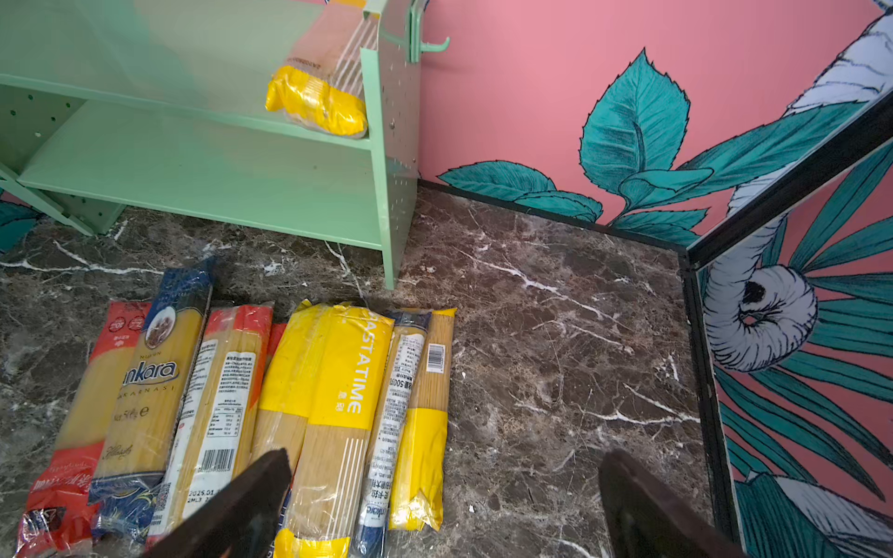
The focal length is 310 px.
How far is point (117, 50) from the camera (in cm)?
30.0
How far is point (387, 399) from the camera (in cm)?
39.4
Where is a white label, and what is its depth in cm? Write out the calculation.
Pixel: (212, 477)
Edges: (205, 432), (238, 441)
Span in pixels = √((238 - 205)² + (441 - 432)²) = 34 px
Real span ≈ 3.6 cm
Distance from the camera = focal length × real span / span in pixels = 310 × 3.6 / 34 = 32.8 cm
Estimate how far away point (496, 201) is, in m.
0.634
